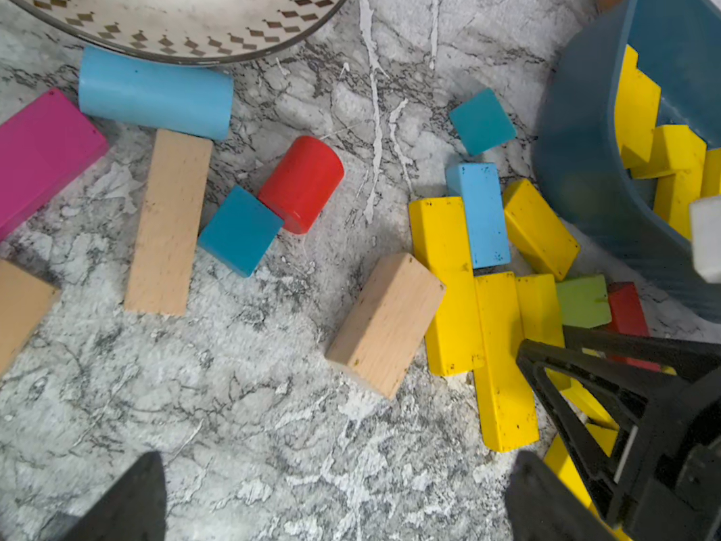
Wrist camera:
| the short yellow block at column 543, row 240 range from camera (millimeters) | 277 |
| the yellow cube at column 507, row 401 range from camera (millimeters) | 249 |
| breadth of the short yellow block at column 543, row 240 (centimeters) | 3.2 |
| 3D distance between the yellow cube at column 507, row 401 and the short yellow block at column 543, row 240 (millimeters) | 92 |
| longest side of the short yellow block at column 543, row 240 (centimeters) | 6.2 |
